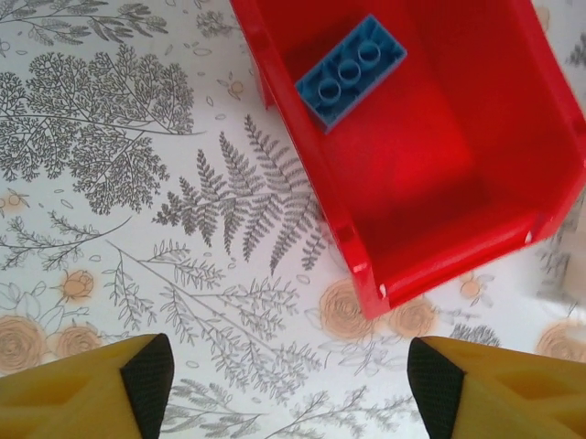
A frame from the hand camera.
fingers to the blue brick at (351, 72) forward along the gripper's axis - 6 in.
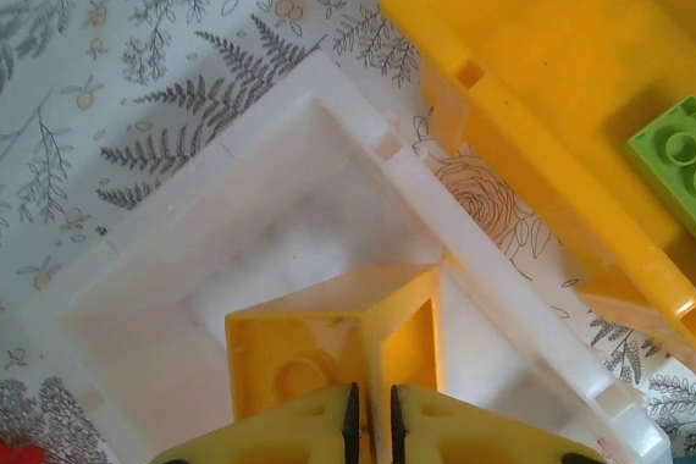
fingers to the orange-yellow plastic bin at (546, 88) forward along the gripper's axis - 6 in.
